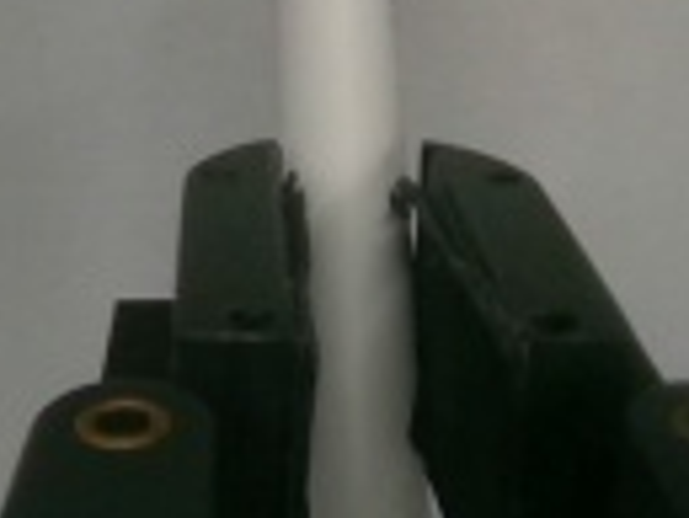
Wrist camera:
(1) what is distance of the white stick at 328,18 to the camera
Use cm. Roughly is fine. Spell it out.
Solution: Eleven centimetres.
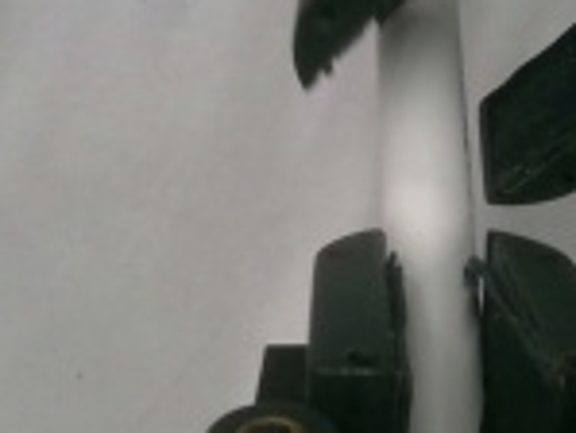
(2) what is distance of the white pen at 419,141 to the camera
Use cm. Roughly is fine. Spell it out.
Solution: Ten centimetres.
